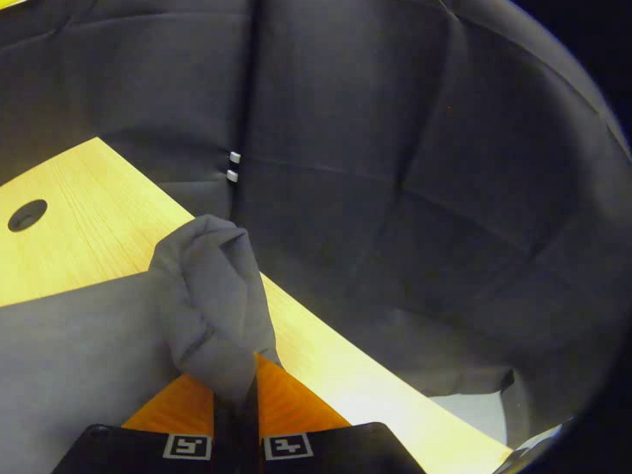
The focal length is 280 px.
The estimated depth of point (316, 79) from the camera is 403 mm.
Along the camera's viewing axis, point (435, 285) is 560 mm out.
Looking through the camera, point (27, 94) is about 160 mm away.
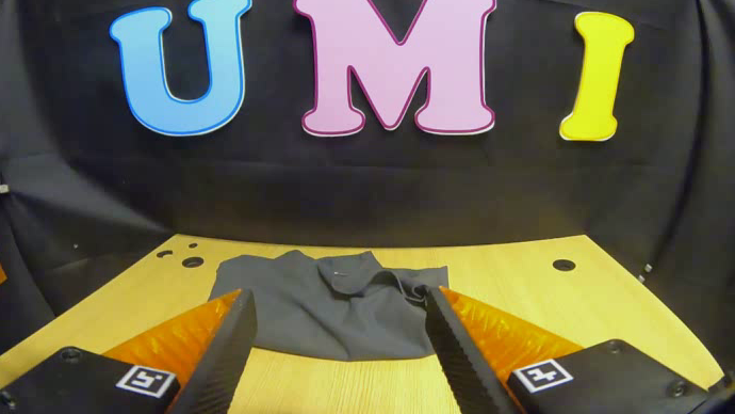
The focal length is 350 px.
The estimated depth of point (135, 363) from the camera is 83 mm.
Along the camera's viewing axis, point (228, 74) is 585 mm out.
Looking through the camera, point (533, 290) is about 634 mm away.
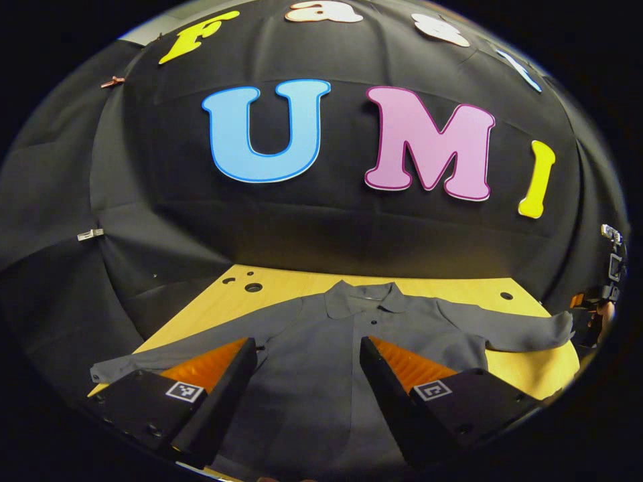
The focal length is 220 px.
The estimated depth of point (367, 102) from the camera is 410 mm.
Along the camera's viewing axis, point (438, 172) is 463 mm out.
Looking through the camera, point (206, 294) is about 547 mm away.
